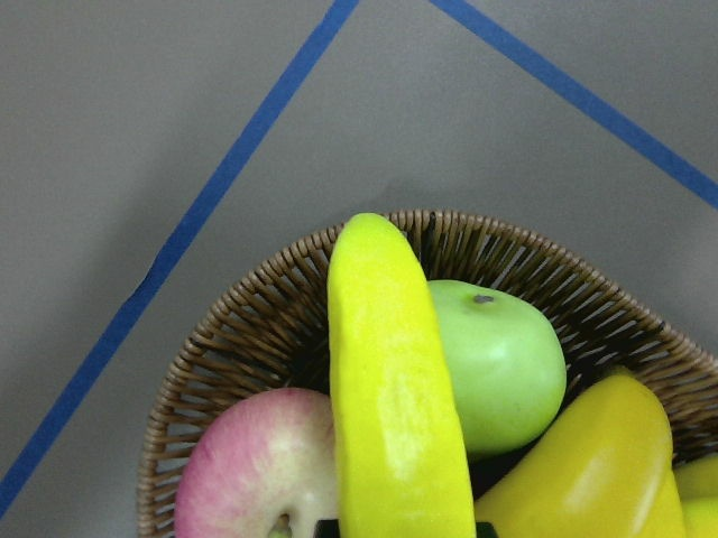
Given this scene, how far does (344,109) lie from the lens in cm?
24.6

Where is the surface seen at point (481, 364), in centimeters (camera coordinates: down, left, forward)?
(3.3, -4.1, 17.5)

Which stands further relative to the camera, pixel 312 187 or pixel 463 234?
pixel 312 187

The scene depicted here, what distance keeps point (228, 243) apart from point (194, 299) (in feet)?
0.102

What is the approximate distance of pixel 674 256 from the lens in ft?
0.821

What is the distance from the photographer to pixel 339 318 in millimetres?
148

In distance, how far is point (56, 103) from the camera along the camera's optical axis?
0.802 feet

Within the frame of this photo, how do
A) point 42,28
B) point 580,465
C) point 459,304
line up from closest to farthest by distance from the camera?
point 580,465
point 459,304
point 42,28

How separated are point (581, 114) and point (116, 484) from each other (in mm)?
286

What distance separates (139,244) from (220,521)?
13.9 cm

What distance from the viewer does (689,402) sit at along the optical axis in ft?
0.723

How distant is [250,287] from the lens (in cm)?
20.7

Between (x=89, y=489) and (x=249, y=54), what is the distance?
22.2cm

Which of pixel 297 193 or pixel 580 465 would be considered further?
pixel 297 193

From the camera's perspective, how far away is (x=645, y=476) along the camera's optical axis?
0.513 ft

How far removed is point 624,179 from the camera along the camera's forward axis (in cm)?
24.9

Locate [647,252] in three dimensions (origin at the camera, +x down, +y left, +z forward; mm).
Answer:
(-7, -139, 250)

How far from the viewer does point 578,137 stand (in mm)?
248

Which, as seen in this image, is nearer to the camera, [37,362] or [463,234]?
[463,234]

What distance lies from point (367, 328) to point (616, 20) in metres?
0.210

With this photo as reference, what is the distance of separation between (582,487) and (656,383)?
9.4 cm

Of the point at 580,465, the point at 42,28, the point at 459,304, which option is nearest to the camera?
the point at 580,465

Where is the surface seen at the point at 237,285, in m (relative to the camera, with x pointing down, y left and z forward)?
(0.007, 0.049, 0.206)
